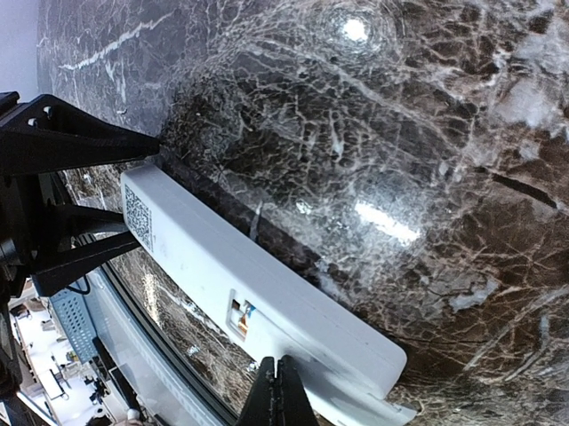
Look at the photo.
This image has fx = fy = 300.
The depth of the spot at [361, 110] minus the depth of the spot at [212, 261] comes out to -3 cm.
